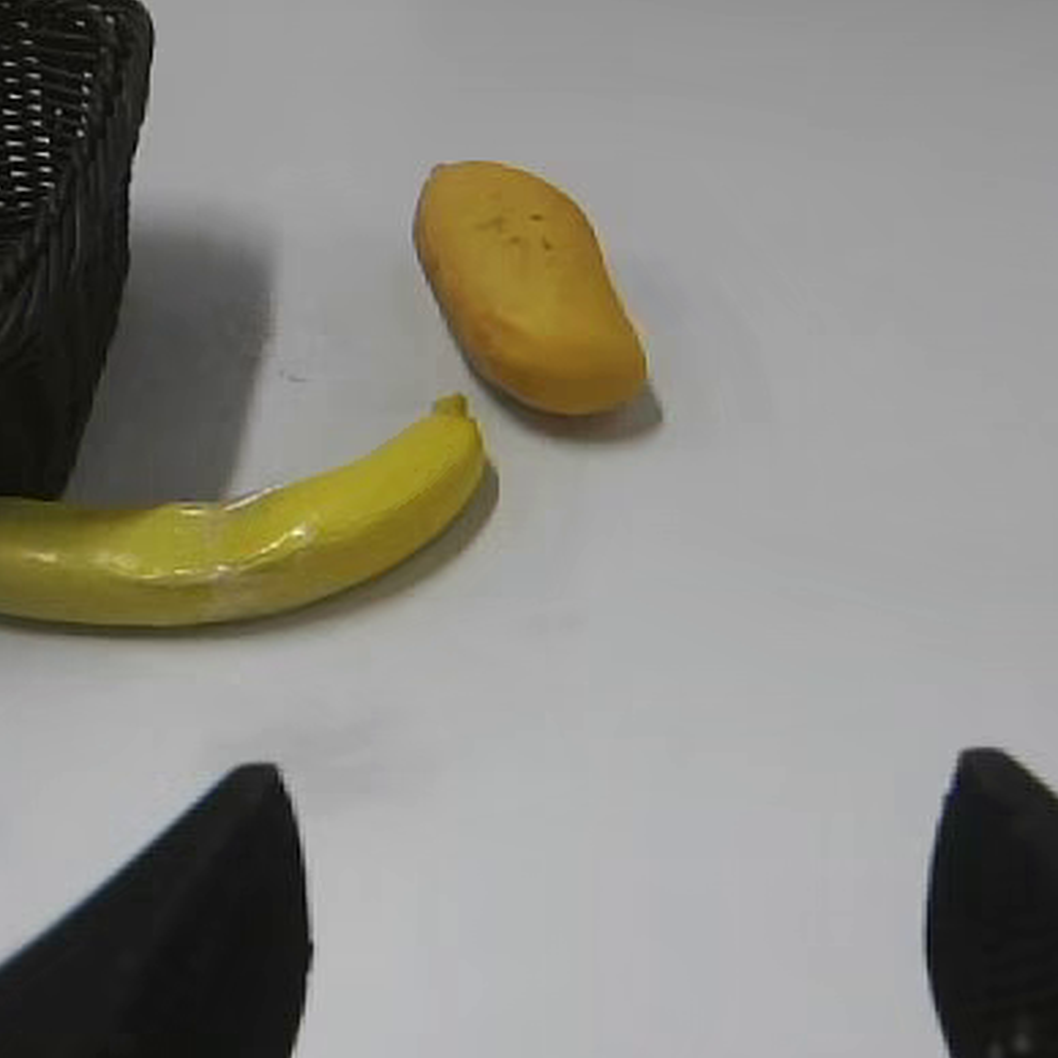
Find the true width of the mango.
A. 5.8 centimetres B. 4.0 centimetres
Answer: A. 5.8 centimetres
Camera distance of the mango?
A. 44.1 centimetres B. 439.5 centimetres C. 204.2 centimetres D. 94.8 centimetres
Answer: A. 44.1 centimetres
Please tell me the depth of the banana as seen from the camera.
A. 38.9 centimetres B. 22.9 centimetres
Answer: A. 38.9 centimetres
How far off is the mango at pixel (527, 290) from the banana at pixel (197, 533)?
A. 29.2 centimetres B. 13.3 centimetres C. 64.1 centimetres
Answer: B. 13.3 centimetres
